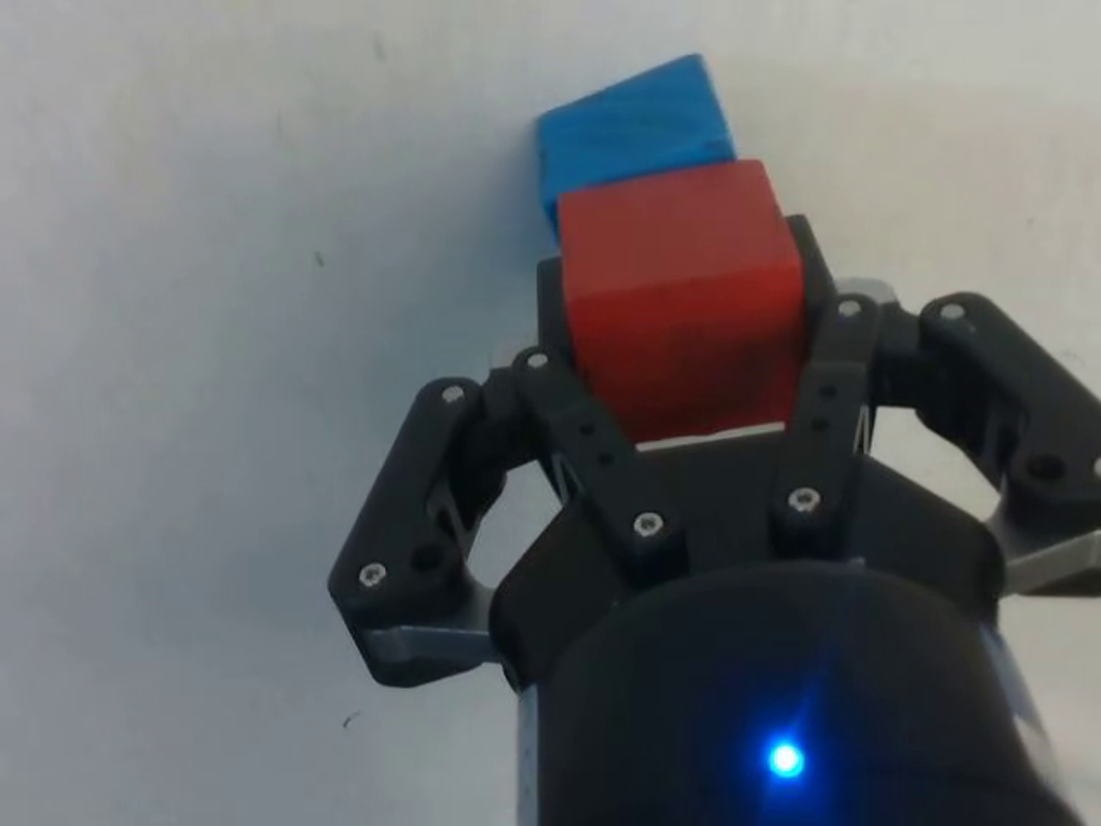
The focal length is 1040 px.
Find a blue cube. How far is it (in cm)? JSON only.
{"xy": [627, 126], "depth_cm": 27.1}
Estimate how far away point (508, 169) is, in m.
0.309
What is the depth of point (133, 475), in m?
0.381
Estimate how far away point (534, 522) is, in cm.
40.6
